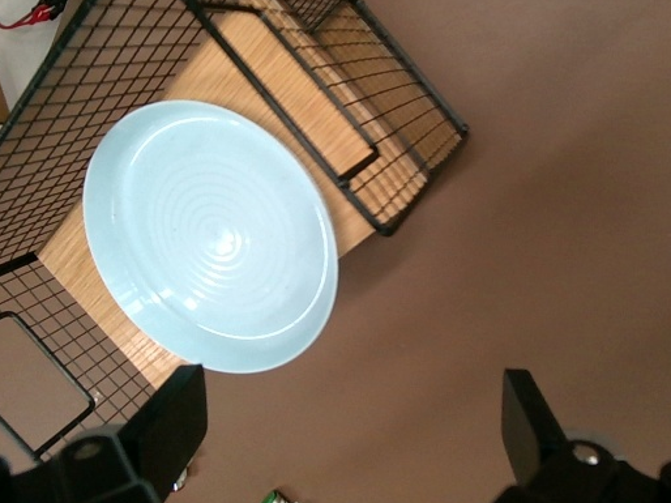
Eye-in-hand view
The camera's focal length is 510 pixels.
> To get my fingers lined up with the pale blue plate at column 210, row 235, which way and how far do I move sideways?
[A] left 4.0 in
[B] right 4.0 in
A
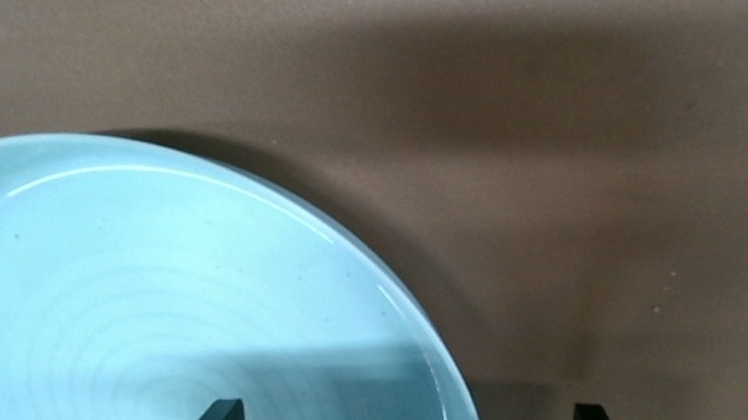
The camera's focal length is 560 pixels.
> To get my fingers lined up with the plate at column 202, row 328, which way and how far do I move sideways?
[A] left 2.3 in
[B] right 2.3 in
A
